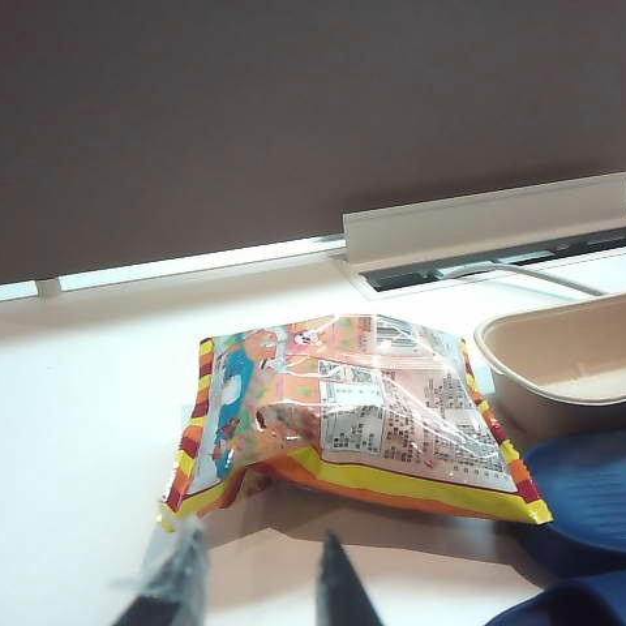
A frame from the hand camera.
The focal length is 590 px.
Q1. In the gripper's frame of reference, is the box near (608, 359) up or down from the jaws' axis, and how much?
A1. 158 millimetres down

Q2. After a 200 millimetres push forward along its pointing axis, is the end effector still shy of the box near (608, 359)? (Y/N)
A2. Y

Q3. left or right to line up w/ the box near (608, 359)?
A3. Right

